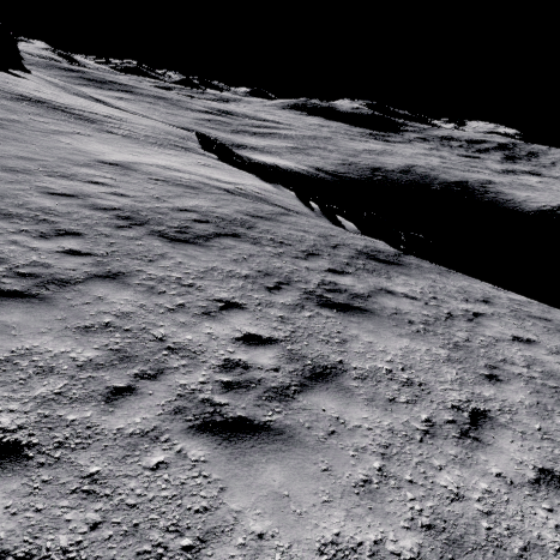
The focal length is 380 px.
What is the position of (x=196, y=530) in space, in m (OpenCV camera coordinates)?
(-0.71, 2.12, 3.03)

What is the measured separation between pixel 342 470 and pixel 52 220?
8.15 m

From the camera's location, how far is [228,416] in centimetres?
431

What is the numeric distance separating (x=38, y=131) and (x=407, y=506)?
2083 centimetres

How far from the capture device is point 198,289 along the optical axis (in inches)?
277

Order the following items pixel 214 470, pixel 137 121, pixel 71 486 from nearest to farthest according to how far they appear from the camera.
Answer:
pixel 71 486
pixel 214 470
pixel 137 121

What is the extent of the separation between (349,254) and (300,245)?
142 cm

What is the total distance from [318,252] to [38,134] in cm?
1456

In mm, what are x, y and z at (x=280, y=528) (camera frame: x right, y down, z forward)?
(-3, 2208, 3241)

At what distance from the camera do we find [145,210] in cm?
1066

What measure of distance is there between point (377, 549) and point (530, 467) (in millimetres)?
2647

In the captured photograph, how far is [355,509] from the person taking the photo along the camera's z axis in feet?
11.9

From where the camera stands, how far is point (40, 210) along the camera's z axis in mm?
8887

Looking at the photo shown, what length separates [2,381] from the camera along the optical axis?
3956mm

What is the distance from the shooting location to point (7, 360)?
427 centimetres

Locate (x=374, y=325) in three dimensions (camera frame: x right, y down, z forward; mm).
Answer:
(1757, 881, 7339)

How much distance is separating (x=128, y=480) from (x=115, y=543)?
0.57 m

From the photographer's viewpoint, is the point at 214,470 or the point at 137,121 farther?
the point at 137,121

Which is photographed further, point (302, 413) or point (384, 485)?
point (302, 413)

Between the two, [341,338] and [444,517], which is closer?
[444,517]

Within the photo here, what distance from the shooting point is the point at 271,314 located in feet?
22.3

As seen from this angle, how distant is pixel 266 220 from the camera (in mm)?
12523

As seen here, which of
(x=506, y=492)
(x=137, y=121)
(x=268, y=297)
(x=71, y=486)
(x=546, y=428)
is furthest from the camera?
(x=137, y=121)
